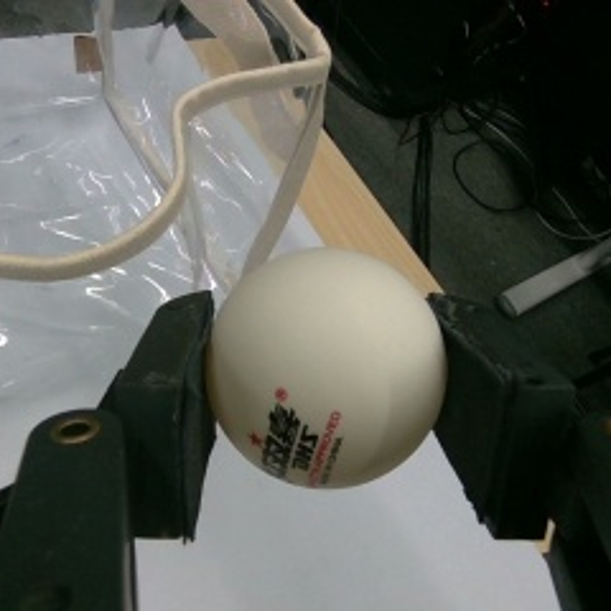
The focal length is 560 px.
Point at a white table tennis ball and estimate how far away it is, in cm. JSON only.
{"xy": [324, 350], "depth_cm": 7.7}
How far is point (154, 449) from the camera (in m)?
0.071
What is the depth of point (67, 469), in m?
0.061
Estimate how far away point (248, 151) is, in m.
0.450
